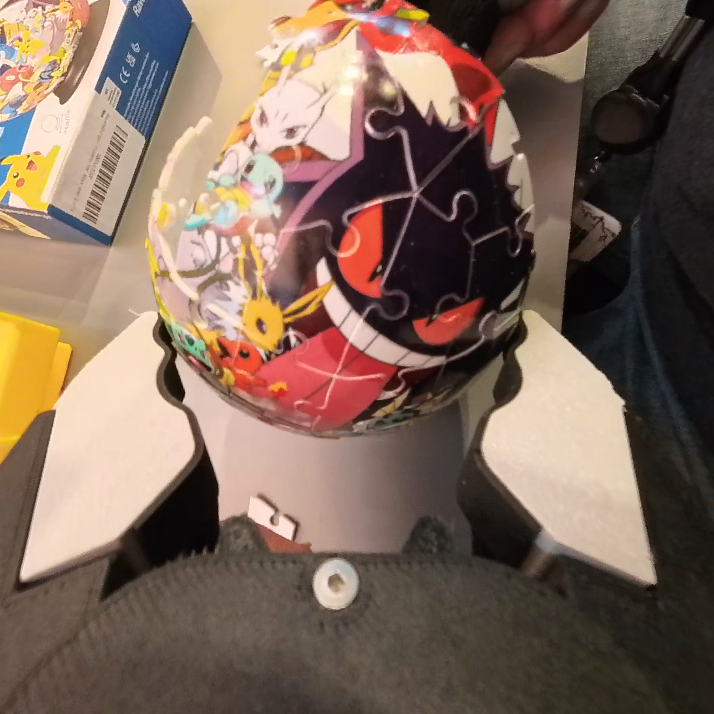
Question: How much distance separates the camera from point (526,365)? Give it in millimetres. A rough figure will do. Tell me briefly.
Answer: Roughly 95 mm.

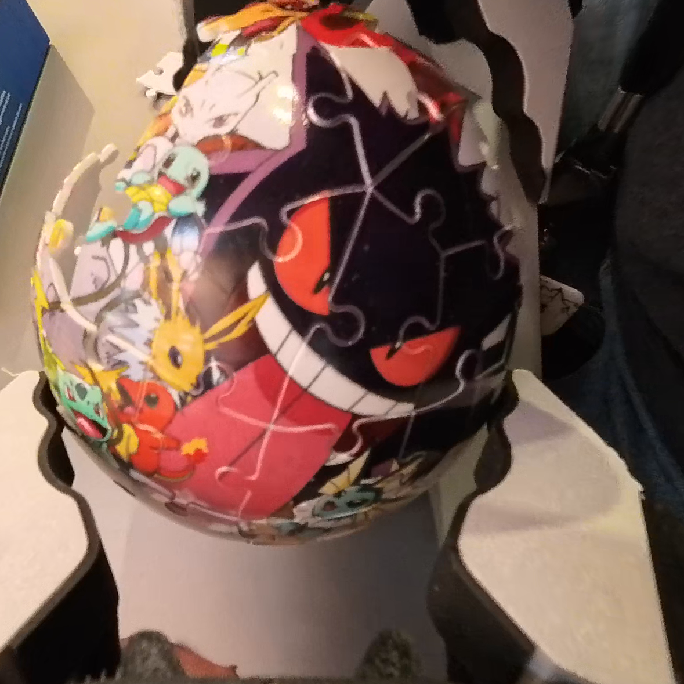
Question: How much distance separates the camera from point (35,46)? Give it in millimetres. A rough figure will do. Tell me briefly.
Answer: Roughly 275 mm.

